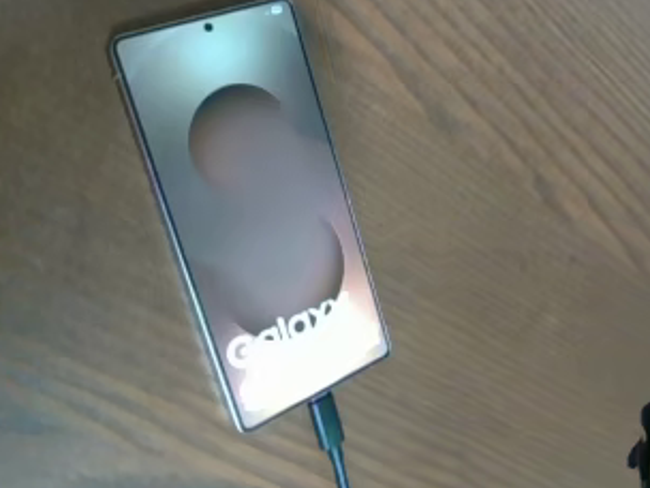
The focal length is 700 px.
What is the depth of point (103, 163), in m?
0.26
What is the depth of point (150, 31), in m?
0.26
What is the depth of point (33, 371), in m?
0.24
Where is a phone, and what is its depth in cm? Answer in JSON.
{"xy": [212, 69], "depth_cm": 26.6}
